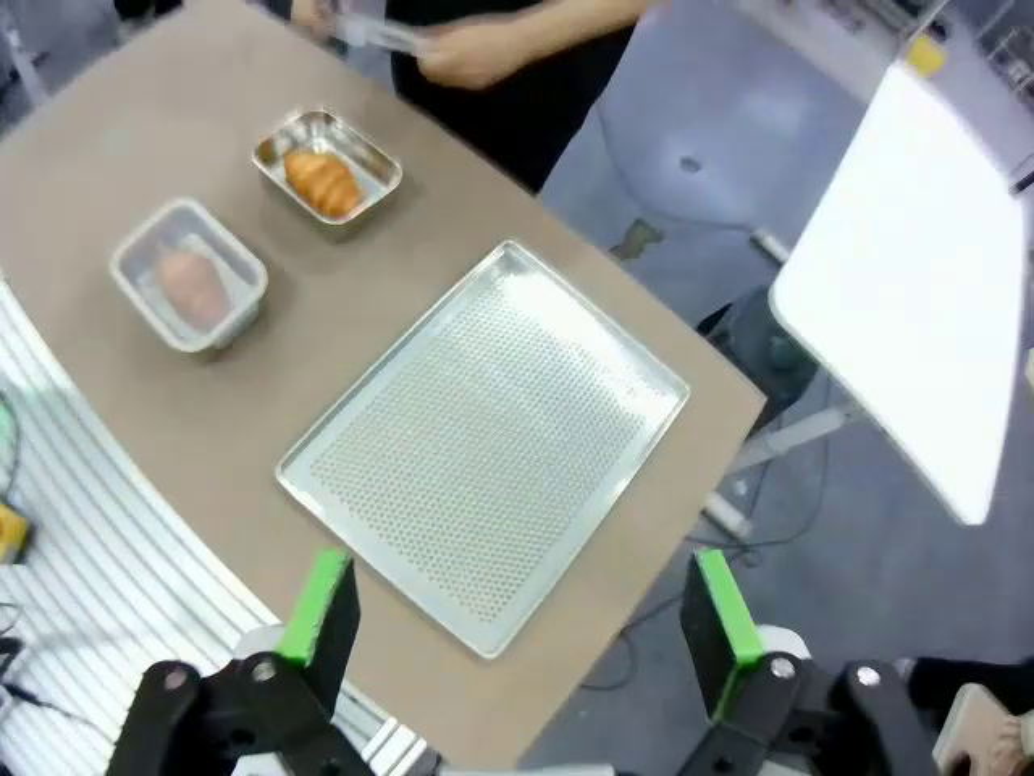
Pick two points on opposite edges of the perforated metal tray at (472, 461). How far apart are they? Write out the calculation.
True size ≈ 30.7 cm
Edges: (387, 353), (593, 529)
Apparent size = sqrt((593 - 387)^2 + (529 - 353)^2) = 271 px
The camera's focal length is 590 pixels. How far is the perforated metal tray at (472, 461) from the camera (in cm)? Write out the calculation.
Depth = focal length * true size / apparent size = 590 * 30.7 / 271 = 66.8 cm
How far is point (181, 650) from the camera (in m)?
0.62
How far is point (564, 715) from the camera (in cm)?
139.5
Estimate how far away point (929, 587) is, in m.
1.71
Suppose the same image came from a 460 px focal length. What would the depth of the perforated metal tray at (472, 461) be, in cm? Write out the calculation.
Depth = focal length * true size / apparent size = 460 * 30.7 / 271 = 52.1 cm
